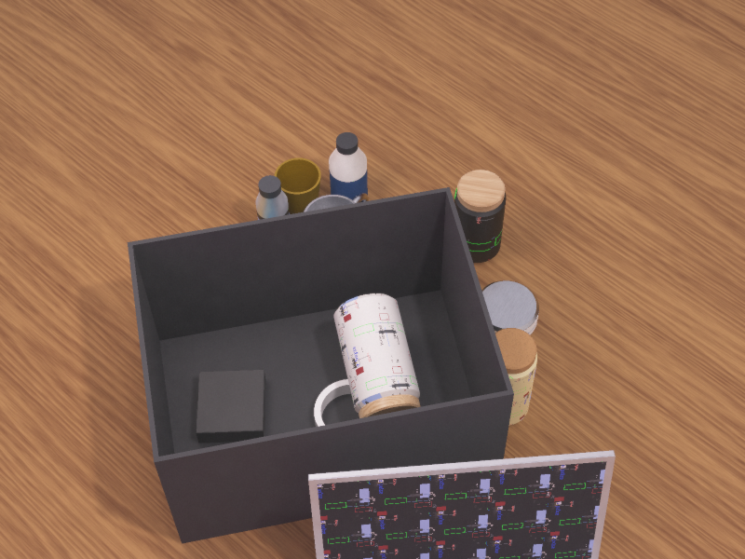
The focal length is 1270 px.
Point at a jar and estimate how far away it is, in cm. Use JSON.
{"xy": [376, 355], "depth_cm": 155.4}
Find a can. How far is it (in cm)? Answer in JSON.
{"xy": [511, 306], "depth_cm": 169.1}
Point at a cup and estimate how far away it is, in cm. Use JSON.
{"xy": [299, 183], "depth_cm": 181.4}
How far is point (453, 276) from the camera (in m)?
1.627
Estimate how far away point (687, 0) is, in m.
2.068
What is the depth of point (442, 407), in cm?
139.5
